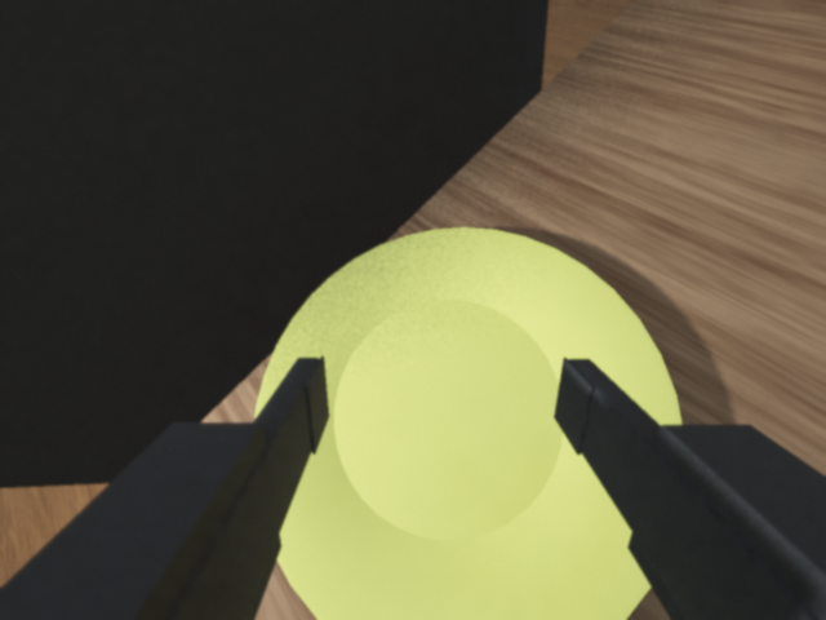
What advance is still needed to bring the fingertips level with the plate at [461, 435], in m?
That'd be 0.080 m.
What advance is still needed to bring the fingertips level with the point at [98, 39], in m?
That'd be 0.274 m.
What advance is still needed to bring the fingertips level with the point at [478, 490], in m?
That'd be 0.058 m.
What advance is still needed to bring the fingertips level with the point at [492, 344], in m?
That'd be 0.115 m.
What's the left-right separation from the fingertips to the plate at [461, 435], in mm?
Roughly 21 mm to the right.
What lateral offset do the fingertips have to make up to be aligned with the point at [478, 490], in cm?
From here, 2.8 cm to the right.
